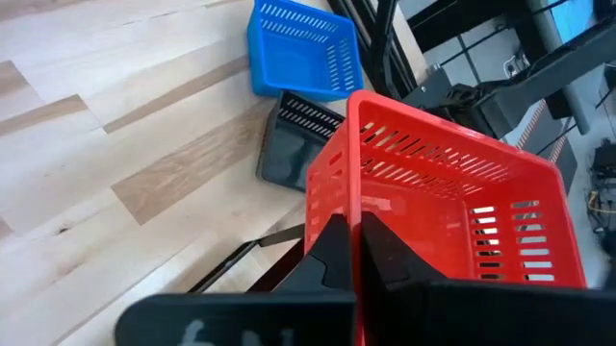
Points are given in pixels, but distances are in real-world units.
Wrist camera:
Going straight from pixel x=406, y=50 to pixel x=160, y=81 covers 450 mm.
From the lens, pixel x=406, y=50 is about 588 mm away.
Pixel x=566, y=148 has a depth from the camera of 3014 mm.
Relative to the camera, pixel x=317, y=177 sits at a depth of 142 mm.
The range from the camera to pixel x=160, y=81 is 330 mm.
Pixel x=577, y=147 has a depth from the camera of 3161 mm.
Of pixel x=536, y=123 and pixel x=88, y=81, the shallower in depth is pixel x=88, y=81.
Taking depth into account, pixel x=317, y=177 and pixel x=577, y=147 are 4079 mm apart.
